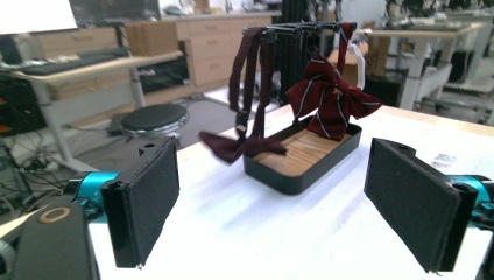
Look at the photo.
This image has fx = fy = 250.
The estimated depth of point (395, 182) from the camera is 8.6 cm.
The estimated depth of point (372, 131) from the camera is 47.4 cm.
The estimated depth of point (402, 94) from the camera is 182.1 cm.
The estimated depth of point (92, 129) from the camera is 214.2 cm.
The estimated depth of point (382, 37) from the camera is 206.9 cm.
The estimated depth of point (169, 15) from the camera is 251.4 cm.
